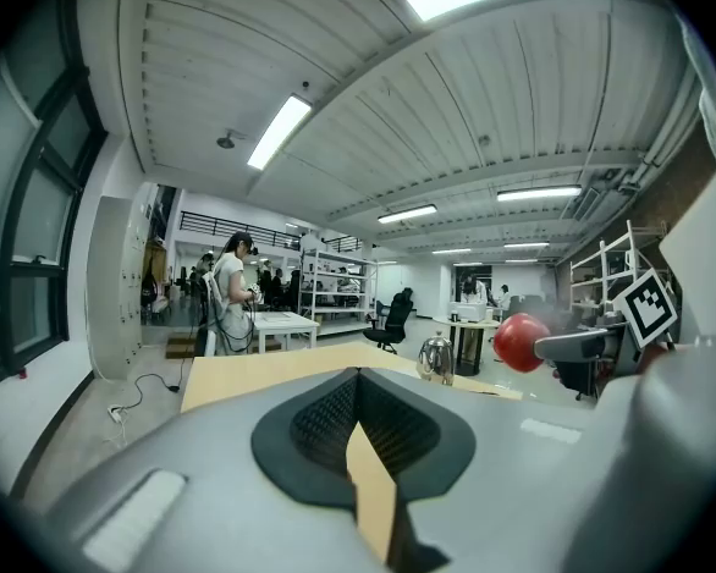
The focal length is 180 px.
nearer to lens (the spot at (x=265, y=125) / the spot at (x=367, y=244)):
The spot at (x=265, y=125).
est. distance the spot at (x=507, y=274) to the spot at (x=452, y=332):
14.3 ft.
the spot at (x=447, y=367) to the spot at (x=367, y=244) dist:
16.1 ft.
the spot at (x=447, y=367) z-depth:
2.0 ft.
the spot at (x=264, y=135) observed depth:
4.2 ft.
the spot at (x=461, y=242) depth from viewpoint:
17.4 ft.
